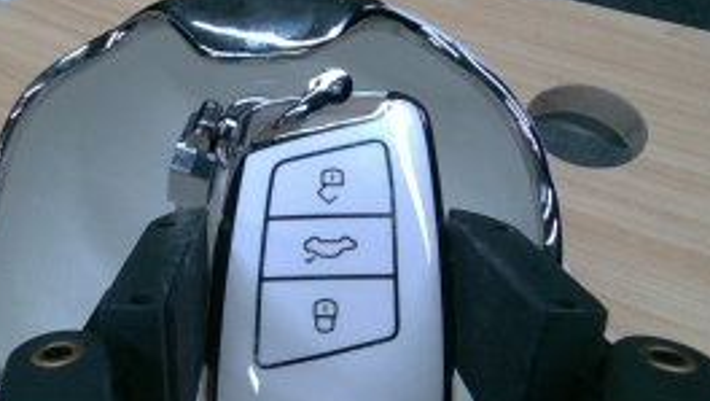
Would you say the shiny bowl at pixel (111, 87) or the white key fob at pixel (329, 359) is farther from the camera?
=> The shiny bowl.
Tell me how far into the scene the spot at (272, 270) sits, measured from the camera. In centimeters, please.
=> 9.3 cm, roughly.
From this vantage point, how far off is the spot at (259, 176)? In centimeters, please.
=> It's 10.1 cm away.
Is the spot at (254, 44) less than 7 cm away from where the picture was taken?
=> No
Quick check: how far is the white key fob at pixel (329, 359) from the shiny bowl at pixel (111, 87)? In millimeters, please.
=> Estimated: 95 mm.
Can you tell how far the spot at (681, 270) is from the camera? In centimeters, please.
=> Somewhere near 22.9 cm.
